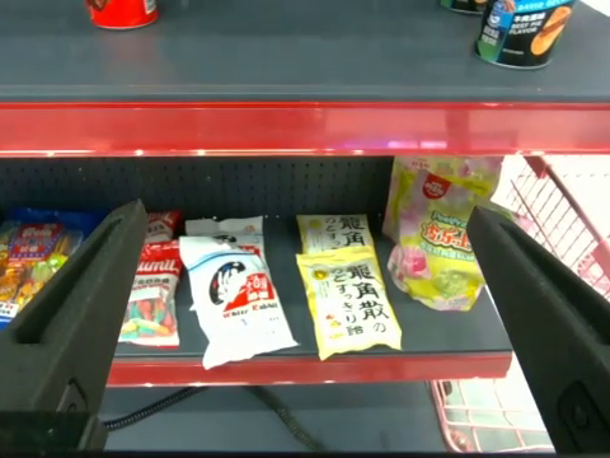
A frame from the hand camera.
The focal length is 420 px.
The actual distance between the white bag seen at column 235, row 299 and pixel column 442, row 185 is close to thirty-three centimetres.
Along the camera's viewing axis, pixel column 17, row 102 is twenty-eight centimetres out.
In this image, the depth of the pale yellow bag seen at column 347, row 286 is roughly sixty-three centimetres.
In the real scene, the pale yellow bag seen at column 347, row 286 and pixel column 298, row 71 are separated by thirty-seven centimetres, point to point.
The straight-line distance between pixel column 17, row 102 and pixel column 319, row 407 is seventy-nine centimetres.
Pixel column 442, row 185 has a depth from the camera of fifty-nine centimetres.
